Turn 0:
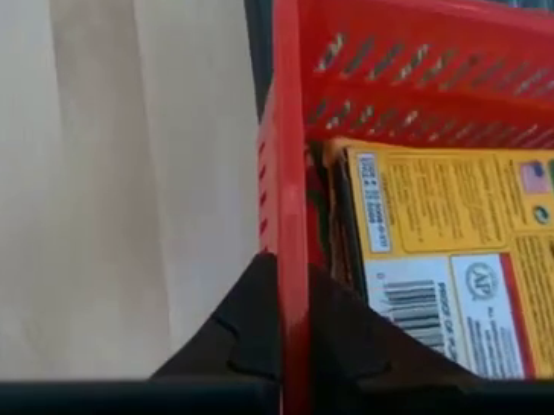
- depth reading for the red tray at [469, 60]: 12.7 cm
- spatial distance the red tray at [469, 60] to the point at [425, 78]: 1.1 cm
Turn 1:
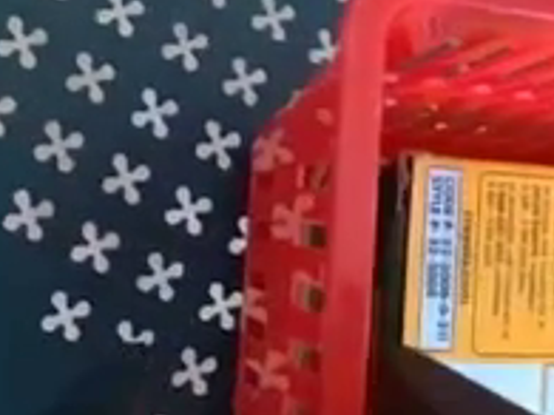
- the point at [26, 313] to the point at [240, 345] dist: 3.3 cm
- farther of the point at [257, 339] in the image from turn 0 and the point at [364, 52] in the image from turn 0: The point at [364, 52] in the image from turn 0
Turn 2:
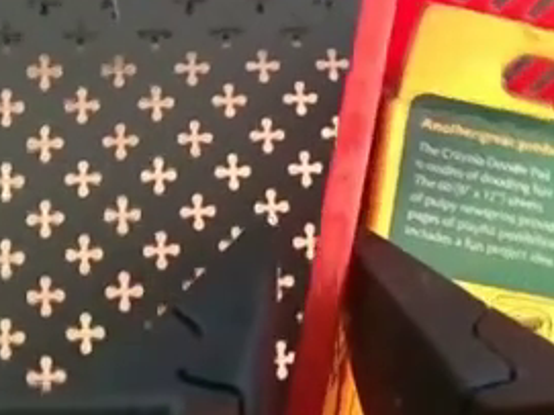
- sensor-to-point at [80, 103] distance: 13.9 cm
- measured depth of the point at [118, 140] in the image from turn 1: 13.7 cm
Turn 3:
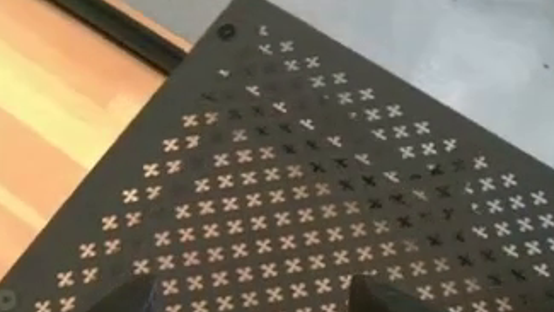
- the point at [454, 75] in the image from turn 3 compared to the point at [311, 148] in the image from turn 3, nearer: The point at [311, 148] in the image from turn 3
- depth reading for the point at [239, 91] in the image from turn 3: 28.1 cm
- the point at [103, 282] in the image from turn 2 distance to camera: 13.7 cm
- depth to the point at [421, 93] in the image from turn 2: 12.8 cm
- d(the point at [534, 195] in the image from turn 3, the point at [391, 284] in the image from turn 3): 8.6 cm
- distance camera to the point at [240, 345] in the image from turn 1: 14.2 cm
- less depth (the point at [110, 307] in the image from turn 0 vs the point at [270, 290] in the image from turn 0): The point at [270, 290] in the image from turn 0
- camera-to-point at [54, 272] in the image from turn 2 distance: 13.6 cm
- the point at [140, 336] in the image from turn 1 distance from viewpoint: 13.9 cm
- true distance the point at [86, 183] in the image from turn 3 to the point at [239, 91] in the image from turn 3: 8.8 cm
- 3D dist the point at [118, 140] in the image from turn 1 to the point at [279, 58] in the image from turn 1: 3.0 cm
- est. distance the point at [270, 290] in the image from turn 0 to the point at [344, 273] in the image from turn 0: 5.0 cm
